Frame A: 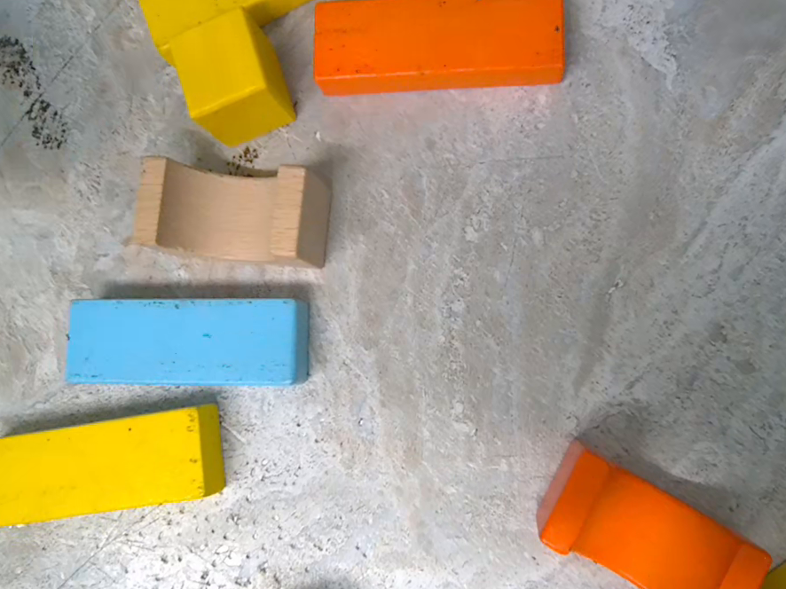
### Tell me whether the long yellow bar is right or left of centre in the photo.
left

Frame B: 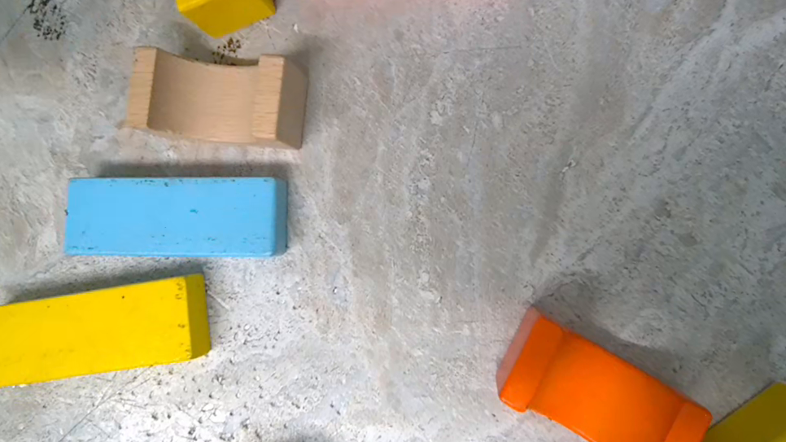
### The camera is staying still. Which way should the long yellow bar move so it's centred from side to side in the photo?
right

